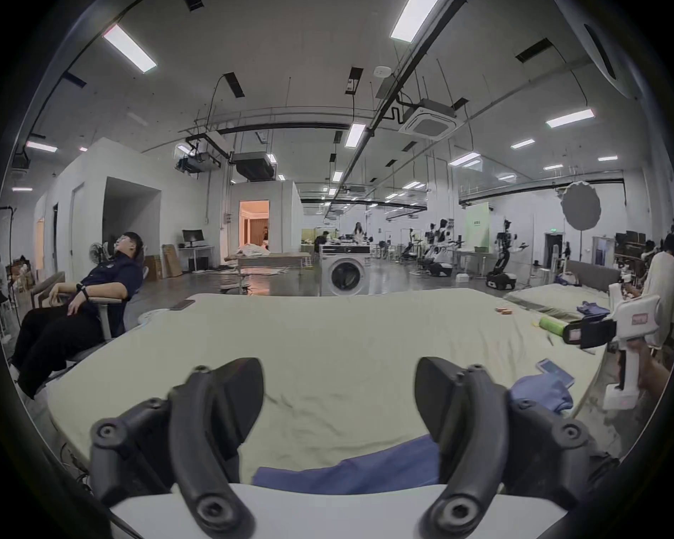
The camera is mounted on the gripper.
which is nearer, the spot at x=182, y=277 or the spot at x=293, y=378
Tell me briefly.
The spot at x=293, y=378 is nearer.
Report the depth value at the spot at x=224, y=109. Tell me briefly.
The camera is 14.7 ft from the spot at x=224, y=109.
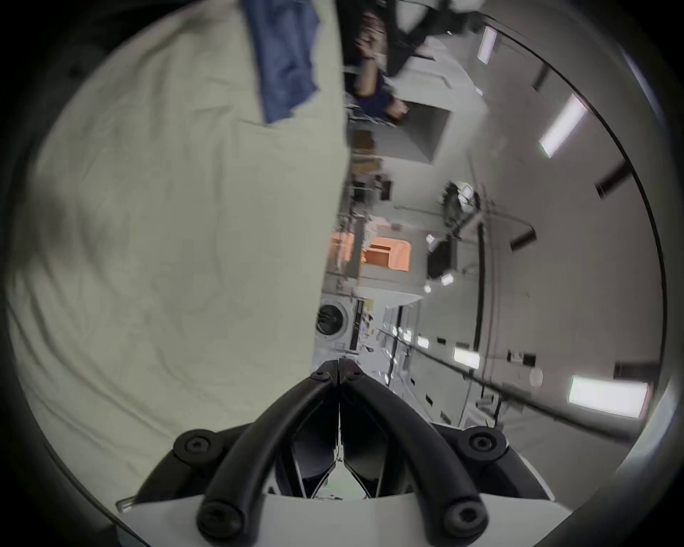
which is nearer, the spot at x=210, y=197 or the spot at x=274, y=236
Tell me briefly.
The spot at x=210, y=197 is nearer.
Report the depth value at the spot at x=185, y=280. Tell me briefly.
The camera is 0.7 ft from the spot at x=185, y=280.
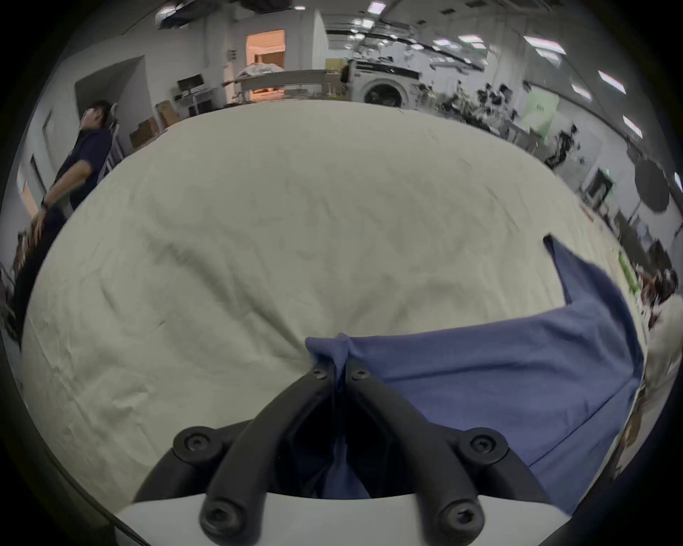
which is nearer, the spot at x=340, y=107 or the spot at x=483, y=185
Tell me briefly.
The spot at x=483, y=185 is nearer.
Report the depth value at the spot at x=221, y=122. Tell me briefly.
The camera is 1.2 ft from the spot at x=221, y=122.
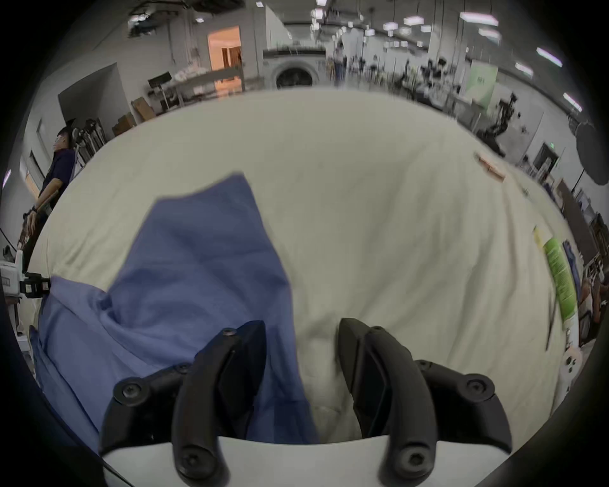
which is nearer, the spot at x=336, y=152 or the spot at x=353, y=117
Tell me briefly.
The spot at x=336, y=152 is nearer.
Report the depth value at the spot at x=342, y=167. Tell me briefly.
The camera is 0.5 ft from the spot at x=342, y=167.
